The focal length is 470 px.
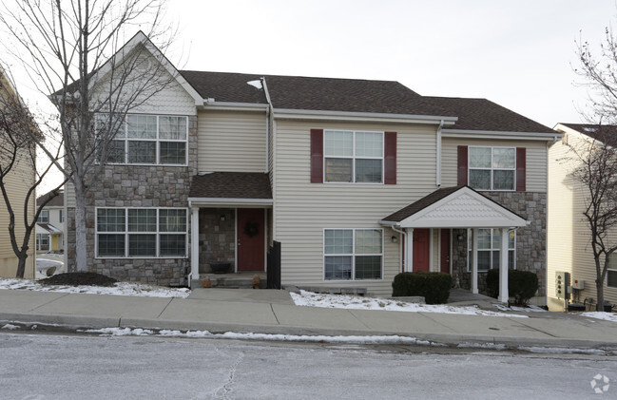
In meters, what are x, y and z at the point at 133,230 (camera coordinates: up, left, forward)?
(-0.91, 5.25, 14.01)

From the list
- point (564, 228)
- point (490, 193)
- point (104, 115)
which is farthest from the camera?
point (564, 228)

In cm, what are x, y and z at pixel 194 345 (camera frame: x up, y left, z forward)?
(-199, 156, 638)

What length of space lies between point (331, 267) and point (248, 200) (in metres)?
3.23

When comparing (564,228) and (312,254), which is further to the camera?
(564,228)

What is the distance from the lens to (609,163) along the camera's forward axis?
51.3ft

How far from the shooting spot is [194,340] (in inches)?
262

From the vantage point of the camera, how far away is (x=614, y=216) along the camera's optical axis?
14.3 m

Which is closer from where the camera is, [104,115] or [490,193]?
[104,115]

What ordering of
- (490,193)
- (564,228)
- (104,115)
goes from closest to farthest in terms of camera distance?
(104,115) < (490,193) < (564,228)

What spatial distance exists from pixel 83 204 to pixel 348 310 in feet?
21.5

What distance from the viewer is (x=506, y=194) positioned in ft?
52.7

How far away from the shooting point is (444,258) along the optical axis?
15773 mm

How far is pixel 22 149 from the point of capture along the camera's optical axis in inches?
739

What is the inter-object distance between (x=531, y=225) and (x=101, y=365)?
1498 centimetres

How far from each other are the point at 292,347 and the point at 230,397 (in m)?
2.14

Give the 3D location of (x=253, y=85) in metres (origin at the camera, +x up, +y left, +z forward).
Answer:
(4.08, 1.97, 16.69)

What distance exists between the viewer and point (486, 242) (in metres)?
16.2

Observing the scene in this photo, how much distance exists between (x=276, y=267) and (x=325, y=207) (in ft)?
9.58

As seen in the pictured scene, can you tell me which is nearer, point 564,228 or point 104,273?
point 104,273

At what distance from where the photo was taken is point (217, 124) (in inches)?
587

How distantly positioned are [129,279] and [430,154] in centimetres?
998

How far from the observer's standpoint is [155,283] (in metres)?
13.9
